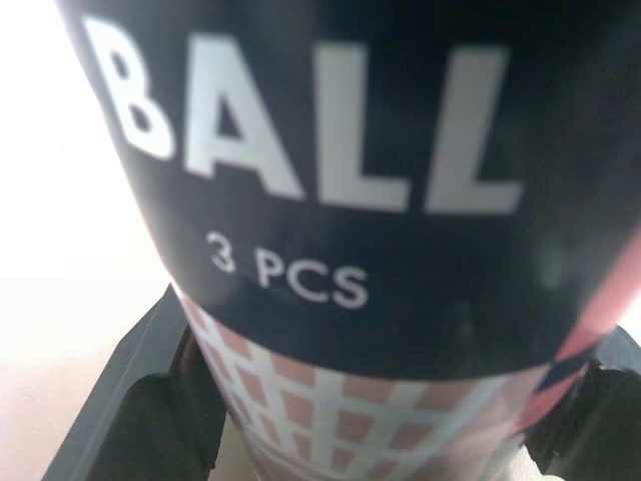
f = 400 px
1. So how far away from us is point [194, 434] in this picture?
2.5in
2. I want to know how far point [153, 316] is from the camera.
2.6in
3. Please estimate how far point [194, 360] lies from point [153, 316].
0.4in
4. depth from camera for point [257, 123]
1.4in
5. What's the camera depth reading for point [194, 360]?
2.4in
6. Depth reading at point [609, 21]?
1.2in
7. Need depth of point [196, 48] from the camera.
1.3in
